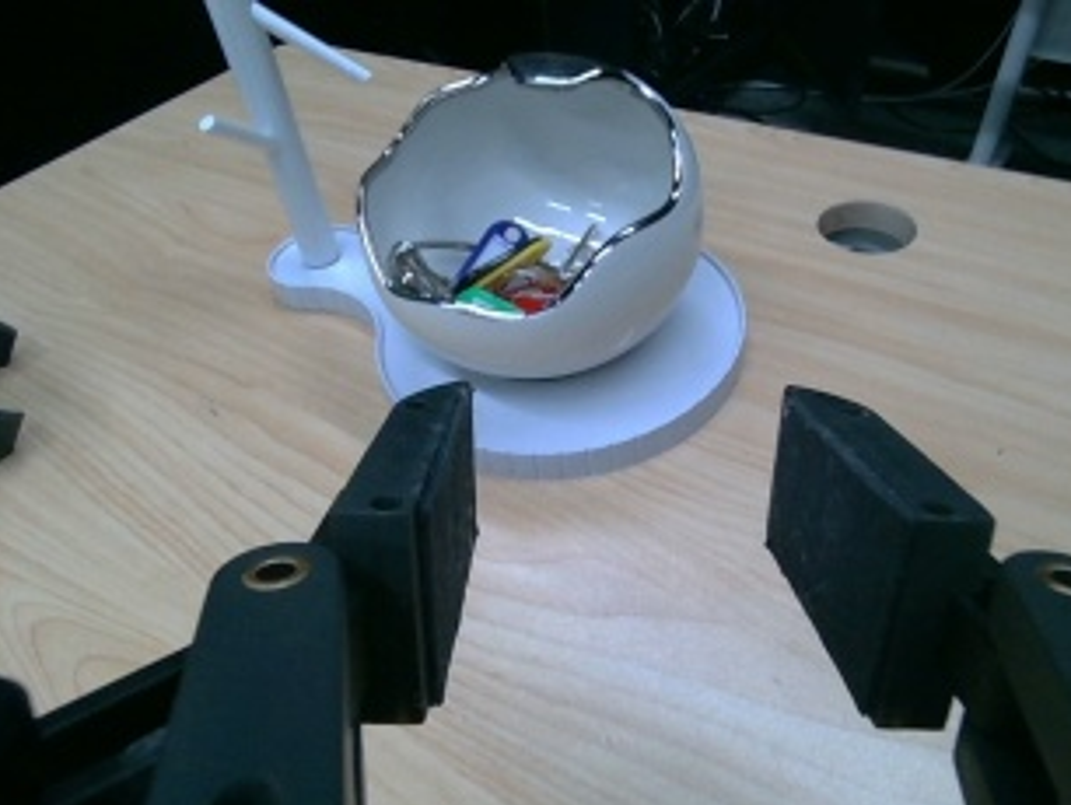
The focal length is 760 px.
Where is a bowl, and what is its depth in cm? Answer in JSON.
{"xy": [533, 169], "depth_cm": 35.4}
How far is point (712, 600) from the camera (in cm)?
26.0
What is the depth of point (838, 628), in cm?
8.7
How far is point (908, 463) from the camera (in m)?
0.082
